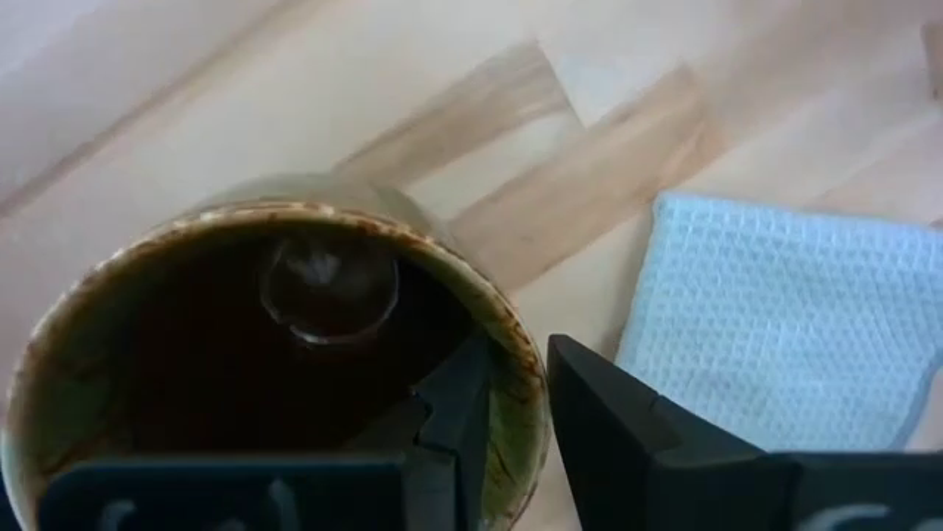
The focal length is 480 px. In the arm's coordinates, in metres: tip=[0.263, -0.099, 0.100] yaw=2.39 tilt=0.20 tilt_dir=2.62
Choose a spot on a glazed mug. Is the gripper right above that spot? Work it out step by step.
Glazed mug: at (61, 388)
Going straight down, the gripper lands at: (519, 353)
Error right in the picture ≈ -0.089 m
Error up in the picture ≈ 0.004 m
Picture right, in the arm's axes = (cos(yaw), sin(yaw)) = (cos(2.39), sin(2.39)) = (-0.731, 0.683)
Picture up, in the arm's axes = (-sin(yaw), cos(yaw)) = (-0.683, -0.731)
Move = error right * picture right + error up * picture up = -0.089 * (-0.731, 0.683) + 0.004 * (-0.683, -0.731) = (0.062, -0.064) m
Goal = tip + move = (0.263, -0.099) + (0.062, -0.064) = (0.325, -0.163) m
Distance to move = sqrt(0.062^2 + (-0.064)^2) = 0.089 m
Lined up (within 0.02 m)? 0.089 >= 0.02, so no
